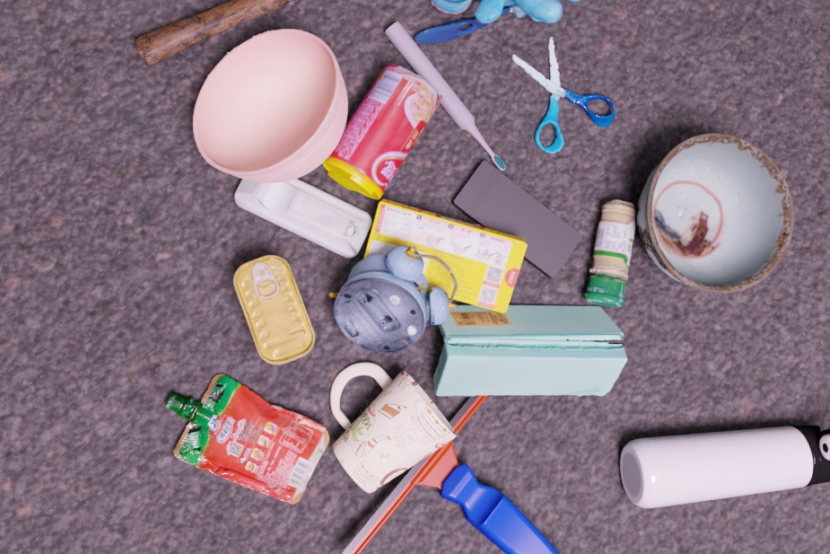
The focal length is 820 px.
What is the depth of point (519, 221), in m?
0.855
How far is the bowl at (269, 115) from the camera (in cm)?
77.9
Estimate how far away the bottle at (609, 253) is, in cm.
86.5
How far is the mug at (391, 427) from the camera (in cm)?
79.5
